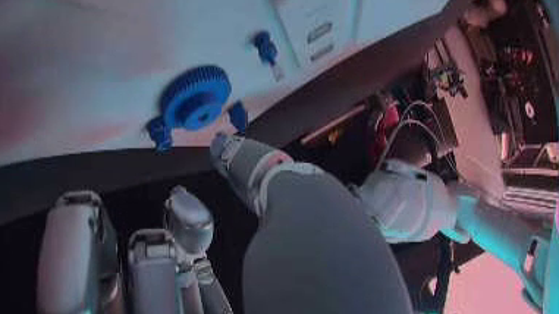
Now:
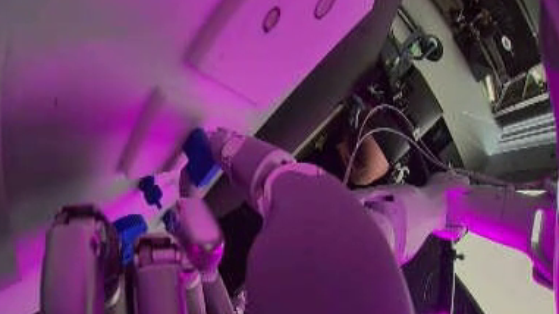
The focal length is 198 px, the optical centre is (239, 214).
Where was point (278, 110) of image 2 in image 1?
[352, 56]
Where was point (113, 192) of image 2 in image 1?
[242, 21]
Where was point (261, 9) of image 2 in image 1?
out of view
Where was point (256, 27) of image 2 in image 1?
out of view
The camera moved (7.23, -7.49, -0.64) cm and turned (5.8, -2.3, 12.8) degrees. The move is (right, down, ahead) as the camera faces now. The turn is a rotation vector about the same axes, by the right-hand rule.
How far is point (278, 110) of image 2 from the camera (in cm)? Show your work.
In image 1: (352, 56)
Lens distortion: too large to triangulate
Depth ≈ 22.2 cm
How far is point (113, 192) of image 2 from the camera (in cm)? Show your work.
In image 1: (242, 21)
Lens distortion: too large to triangulate
Depth ≈ 12.0 cm
